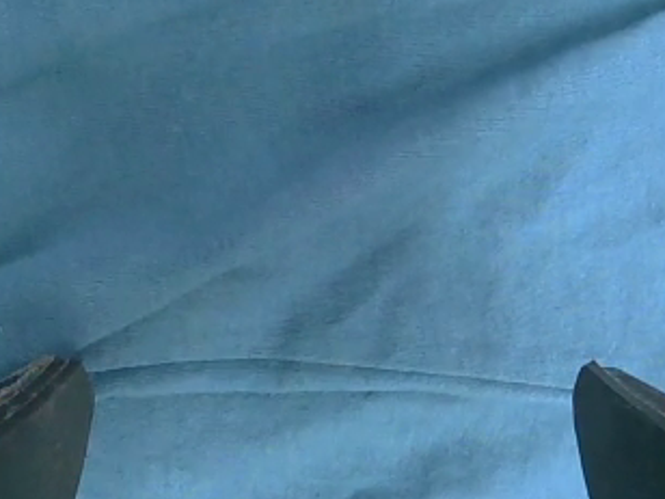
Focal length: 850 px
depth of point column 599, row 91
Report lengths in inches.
Around 7.3 inches.
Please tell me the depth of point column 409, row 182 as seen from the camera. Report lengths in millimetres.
176 millimetres from the camera.
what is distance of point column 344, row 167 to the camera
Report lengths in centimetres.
Somewhere near 17.1 centimetres.
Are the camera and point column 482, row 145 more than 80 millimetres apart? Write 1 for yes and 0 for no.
1
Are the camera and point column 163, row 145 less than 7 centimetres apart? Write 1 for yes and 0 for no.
0
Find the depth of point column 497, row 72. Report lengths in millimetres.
Somewhere near 178 millimetres.
